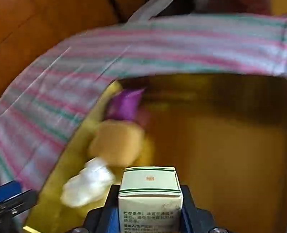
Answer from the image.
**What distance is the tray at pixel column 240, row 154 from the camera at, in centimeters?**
The tray at pixel column 240, row 154 appears at a camera distance of 23.6 centimeters.

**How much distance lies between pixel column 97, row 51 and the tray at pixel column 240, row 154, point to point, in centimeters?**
The real-world distance between pixel column 97, row 51 and the tray at pixel column 240, row 154 is approximately 49.7 centimeters.

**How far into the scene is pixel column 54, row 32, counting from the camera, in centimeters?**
Pixel column 54, row 32 lies at roughly 97.4 centimeters from the camera.

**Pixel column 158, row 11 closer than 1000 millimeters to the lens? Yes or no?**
yes

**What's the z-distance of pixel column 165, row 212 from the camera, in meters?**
From the lens, pixel column 165, row 212 is about 0.097 meters away.

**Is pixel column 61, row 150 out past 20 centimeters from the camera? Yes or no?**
yes

